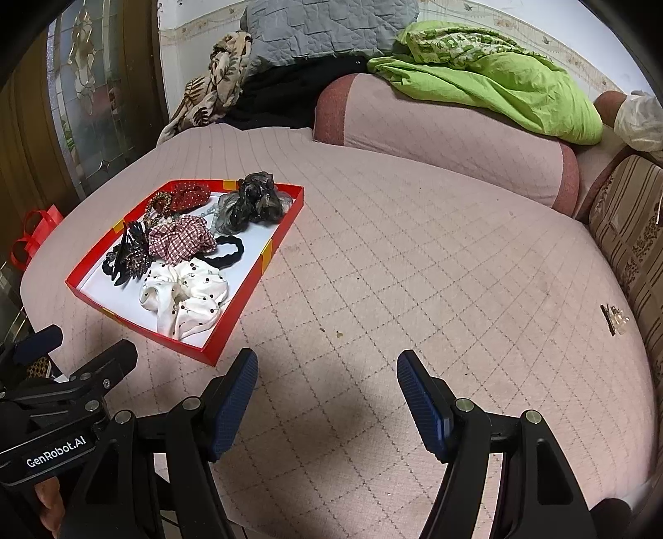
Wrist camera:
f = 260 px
Q: Under 0.3 m from the camera, the spot at pixel (314, 462)? Return JSON.
A: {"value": true}
Q: Between the spot at pixel (168, 393) and the spot at pixel (446, 423), which is nearer the lens? Return JSON.
A: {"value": "spot at pixel (446, 423)"}
Q: am i right that the spot at pixel (395, 402) is further from camera than the spot at pixel (139, 183)
Return JSON.
A: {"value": false}
